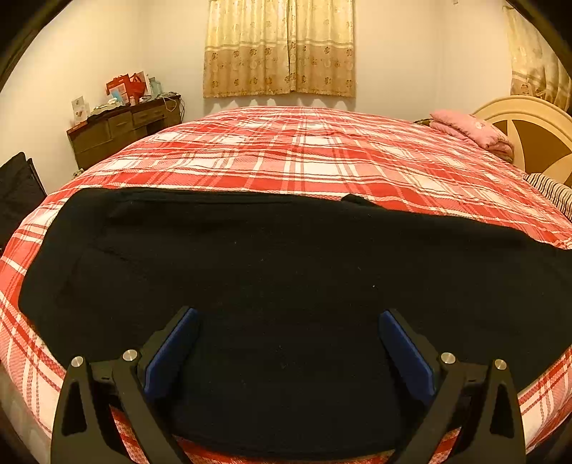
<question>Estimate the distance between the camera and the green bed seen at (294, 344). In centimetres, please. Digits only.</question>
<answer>Green bed not found</answer>
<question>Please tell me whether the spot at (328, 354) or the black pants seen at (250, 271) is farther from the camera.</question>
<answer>black pants seen at (250, 271)</answer>
